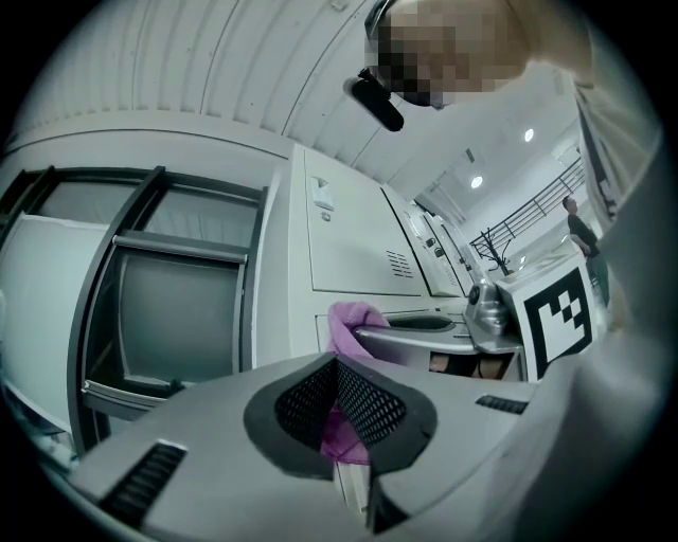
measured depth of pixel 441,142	111.6 cm
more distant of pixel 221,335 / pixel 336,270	pixel 221,335
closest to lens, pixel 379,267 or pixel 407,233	pixel 379,267
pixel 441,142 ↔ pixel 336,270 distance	179.2 cm
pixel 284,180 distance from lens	35.3 cm
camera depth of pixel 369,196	43.0 cm
